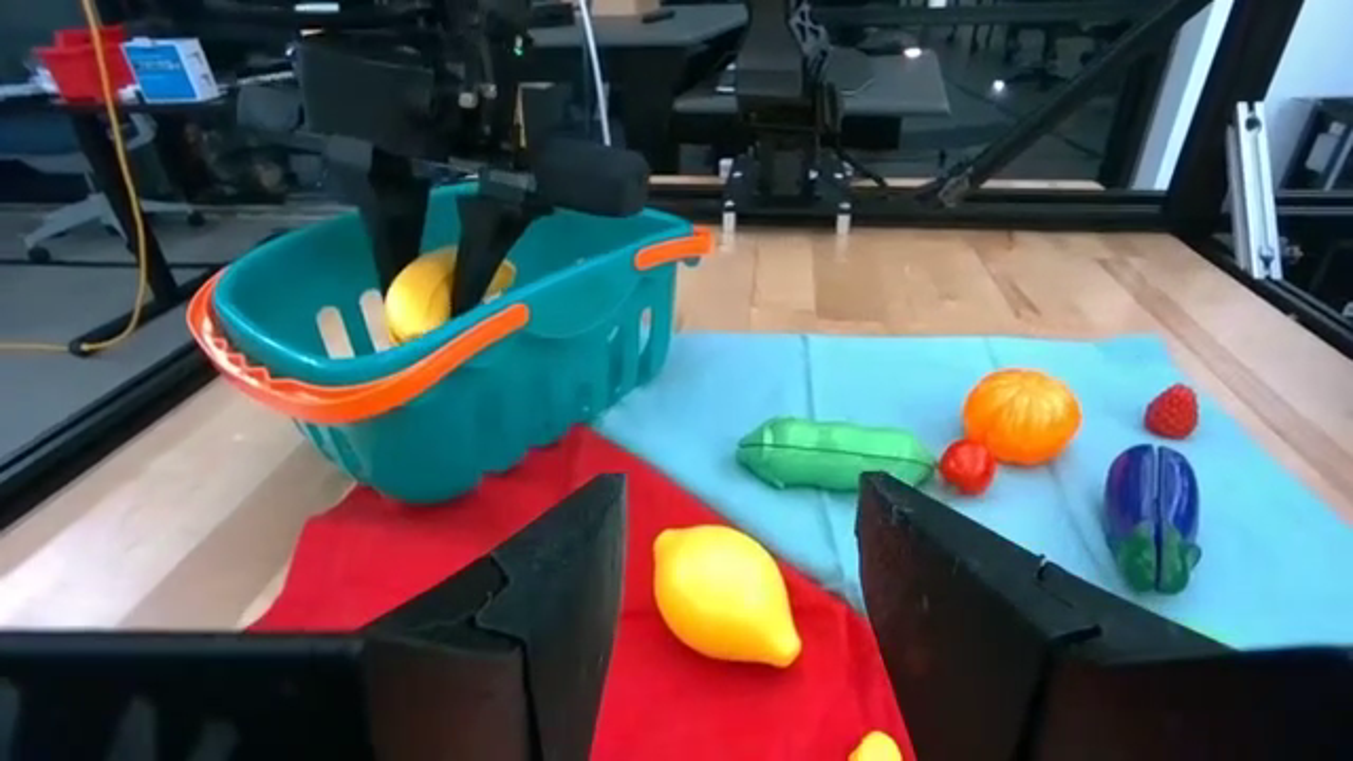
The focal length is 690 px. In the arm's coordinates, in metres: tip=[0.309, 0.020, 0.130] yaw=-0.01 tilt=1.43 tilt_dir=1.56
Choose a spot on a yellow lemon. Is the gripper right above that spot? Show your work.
Yellow lemon: at (726, 597)
Going straight down, the gripper lands: below the picture
Offset right in the picture ≈ 0.003 m
Offset up in the picture ≈ 0.081 m
Picture right, in the arm's axes = (cos(yaw), sin(yaw)) = (cos(-0.01), sin(-0.01)) = (1.000, -0.010)
Picture up, in the arm's axes = (-sin(yaw), cos(yaw)) = (0.010, 1.000)
Move = offset right × picture right + offset up × picture up = 0.003 × (1.000, -0.010) + 0.081 × (0.010, 1.000) = (0.004, 0.081) m
Goal = tip + move = (0.309, 0.020) + (0.004, 0.081) = (0.313, 0.101) m
Distance to move = √(0.004² + 0.081²) = 0.081 m
Lined up (within 0.02 m)? 0.081 ≥ 0.02, so no
